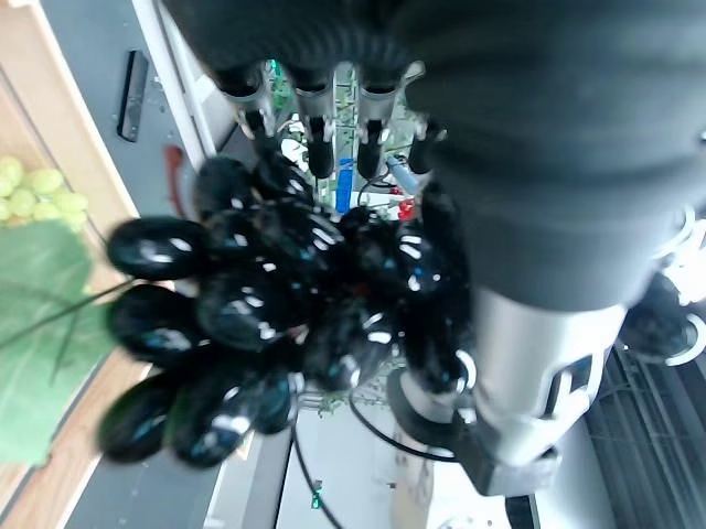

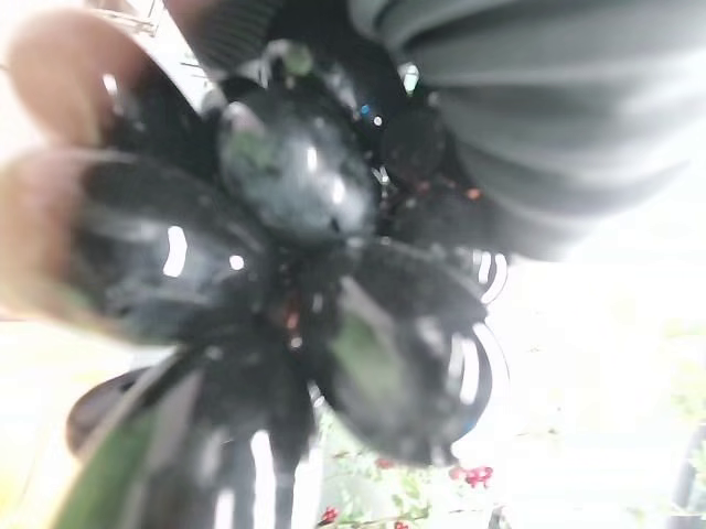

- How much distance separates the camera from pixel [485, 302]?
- 6.6 centimeters
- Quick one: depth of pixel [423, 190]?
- 7.1 centimeters
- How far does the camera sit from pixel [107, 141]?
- 6.3 centimeters
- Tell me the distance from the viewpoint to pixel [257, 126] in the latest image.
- 6.1 centimeters
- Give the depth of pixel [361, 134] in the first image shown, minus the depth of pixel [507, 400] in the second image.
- 9.0 centimeters
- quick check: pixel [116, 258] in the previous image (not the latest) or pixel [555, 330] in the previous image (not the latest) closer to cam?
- Pixel [555, 330] in the previous image (not the latest)
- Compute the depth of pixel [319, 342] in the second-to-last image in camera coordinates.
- 10.2 centimeters
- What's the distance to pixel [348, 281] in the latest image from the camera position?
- 6.1 centimeters
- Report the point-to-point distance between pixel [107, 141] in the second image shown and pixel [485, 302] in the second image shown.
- 7.6 centimeters
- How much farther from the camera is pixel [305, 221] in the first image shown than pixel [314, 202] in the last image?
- 4.7 centimeters
